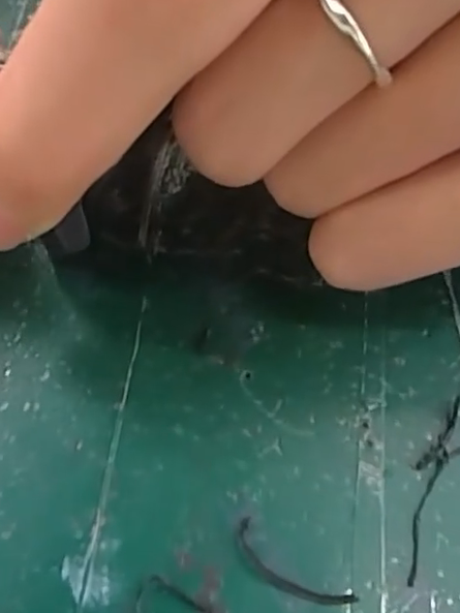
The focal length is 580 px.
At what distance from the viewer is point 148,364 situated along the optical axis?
102 mm

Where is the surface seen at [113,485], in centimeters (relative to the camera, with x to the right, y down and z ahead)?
(-1.9, 2.9, 9.0)

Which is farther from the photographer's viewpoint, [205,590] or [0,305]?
[0,305]

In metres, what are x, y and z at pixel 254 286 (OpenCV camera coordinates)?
(0.005, -0.003, 0.112)

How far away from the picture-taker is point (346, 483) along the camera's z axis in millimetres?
93

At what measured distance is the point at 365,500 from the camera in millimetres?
91

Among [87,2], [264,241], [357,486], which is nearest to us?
[87,2]

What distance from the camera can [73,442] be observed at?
3.71 inches

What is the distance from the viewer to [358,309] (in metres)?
0.110

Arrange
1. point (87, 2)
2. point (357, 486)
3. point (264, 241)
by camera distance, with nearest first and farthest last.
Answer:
1. point (87, 2)
2. point (357, 486)
3. point (264, 241)

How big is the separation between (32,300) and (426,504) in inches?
3.05

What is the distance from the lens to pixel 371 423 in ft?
0.322

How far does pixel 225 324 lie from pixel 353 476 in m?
0.035

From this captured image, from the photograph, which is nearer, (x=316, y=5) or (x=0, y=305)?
(x=316, y=5)

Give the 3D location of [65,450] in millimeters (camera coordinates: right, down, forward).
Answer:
(-27, 24, 94)

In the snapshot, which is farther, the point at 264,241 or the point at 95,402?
the point at 264,241

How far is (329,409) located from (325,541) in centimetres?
2.2

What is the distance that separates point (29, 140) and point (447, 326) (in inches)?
3.06

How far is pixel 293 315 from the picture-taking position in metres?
0.109

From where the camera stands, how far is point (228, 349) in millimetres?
104

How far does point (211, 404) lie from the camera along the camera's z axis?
0.324 ft

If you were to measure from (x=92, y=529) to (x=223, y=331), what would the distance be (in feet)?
0.135
